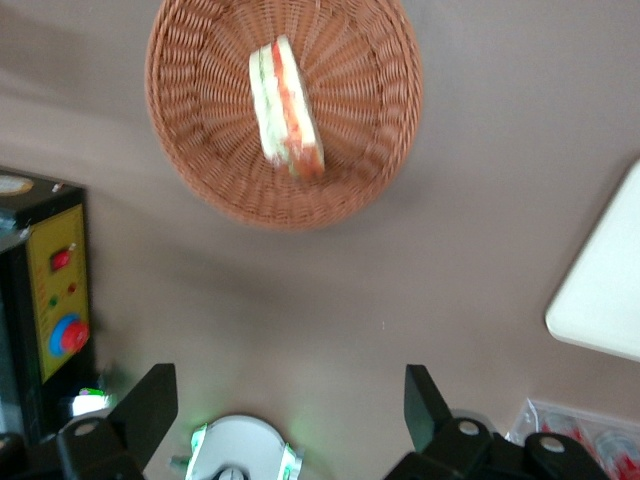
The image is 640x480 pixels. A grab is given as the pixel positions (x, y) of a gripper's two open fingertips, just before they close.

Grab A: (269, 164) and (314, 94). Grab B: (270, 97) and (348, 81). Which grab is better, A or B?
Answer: A

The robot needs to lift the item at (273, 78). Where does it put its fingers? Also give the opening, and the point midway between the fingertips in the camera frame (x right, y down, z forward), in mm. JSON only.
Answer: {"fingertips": [[258, 146], [318, 108]], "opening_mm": 70, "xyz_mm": [-34, -113, 374]}

